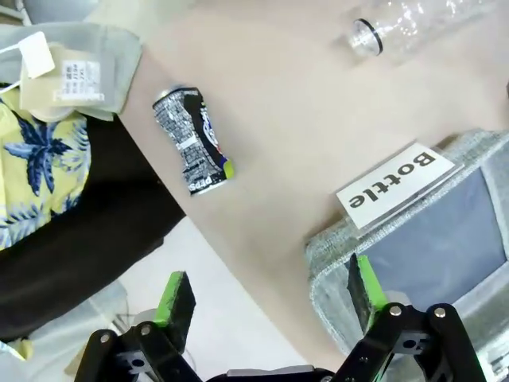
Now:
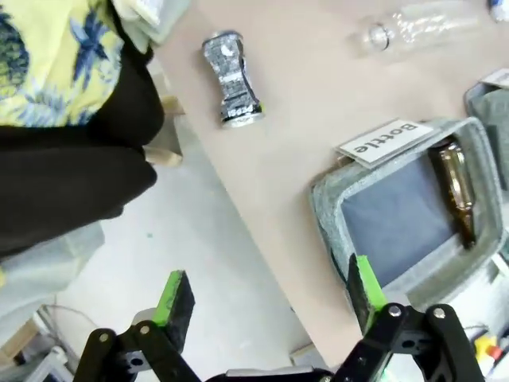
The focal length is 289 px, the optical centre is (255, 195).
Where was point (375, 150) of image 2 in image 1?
[372, 205]
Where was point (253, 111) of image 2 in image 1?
[213, 182]
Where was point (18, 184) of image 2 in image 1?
[16, 290]
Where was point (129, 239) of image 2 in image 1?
[192, 248]
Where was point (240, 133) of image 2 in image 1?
[219, 193]
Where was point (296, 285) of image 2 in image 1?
[303, 338]
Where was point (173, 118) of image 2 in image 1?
hidden
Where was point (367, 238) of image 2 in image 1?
hidden
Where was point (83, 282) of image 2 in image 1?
[154, 291]
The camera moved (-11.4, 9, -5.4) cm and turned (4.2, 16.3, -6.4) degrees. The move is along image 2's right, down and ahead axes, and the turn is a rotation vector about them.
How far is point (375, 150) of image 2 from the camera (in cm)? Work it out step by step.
Same point in image 1: (372, 205)
Lens distortion: too large to triangulate
Depth ≈ 32.3 cm
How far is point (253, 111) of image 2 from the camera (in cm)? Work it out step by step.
Same point in image 1: (213, 182)
Lens distortion: small
Without the rotation = (213, 182) rotated by (-4.2, -16.3, 6.4) degrees = (124, 193)
Disparity in x = 124 - 253 = -129 px
Pixels from centre = 124 - 255 = -131 px
Depth = (focal length * move right - pixels from centre * move ahead) / disparity = (289 * (-11.4) - (-131) * (-5.4)) / (-129) = (-3294.6 - 707.4) / (-129) = -4002 / (-129) = 31.0 cm
